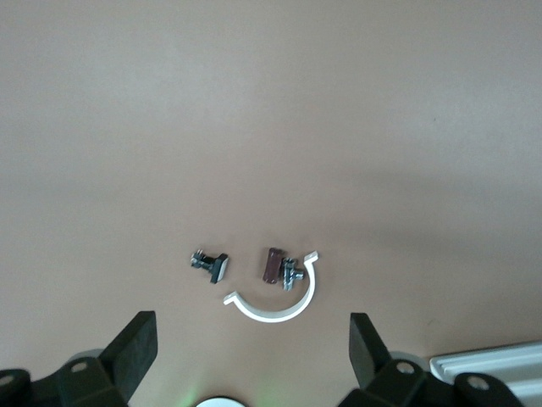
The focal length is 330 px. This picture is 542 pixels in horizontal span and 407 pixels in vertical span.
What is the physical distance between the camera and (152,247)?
2.039 ft

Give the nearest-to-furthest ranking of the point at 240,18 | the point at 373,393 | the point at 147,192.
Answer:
the point at 373,393
the point at 240,18
the point at 147,192

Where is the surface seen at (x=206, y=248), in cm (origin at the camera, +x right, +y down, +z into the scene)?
(-12.7, 7.8, 61.8)

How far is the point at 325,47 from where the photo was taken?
52.2 centimetres

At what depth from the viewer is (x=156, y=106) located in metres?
0.557

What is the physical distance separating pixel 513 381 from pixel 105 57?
0.955 m

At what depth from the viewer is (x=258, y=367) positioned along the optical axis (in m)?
0.678

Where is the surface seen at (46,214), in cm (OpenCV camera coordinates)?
(-42.9, 1.3, 61.4)

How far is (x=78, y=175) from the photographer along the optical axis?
0.592 m

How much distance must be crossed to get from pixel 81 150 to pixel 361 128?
49.2 cm

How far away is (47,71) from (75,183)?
19.2cm

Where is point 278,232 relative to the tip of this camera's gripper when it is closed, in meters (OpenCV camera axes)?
(0.019, -0.015, 0.440)

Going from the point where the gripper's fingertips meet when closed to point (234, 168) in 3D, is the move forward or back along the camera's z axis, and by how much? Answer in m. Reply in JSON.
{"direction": "forward", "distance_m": 0.414}

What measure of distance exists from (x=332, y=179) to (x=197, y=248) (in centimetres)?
27.9

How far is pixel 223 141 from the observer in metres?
0.567

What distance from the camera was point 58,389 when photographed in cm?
9.7

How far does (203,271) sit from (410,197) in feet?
1.327

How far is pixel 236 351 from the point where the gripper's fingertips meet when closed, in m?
0.562

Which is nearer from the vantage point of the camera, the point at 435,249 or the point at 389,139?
the point at 389,139

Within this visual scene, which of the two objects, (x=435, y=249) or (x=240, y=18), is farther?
(x=435, y=249)

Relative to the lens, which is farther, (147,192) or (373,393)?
(147,192)

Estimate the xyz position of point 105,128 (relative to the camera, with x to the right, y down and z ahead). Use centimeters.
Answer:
(-29.4, -13.7, 56.9)

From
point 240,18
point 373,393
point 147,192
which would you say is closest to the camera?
point 373,393

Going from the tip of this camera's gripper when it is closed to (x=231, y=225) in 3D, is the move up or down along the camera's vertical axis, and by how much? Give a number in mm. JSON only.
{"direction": "up", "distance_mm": 28}

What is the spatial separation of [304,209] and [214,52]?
0.304 metres

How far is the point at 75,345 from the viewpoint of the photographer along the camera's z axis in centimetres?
68.3

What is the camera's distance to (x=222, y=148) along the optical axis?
1.871 ft
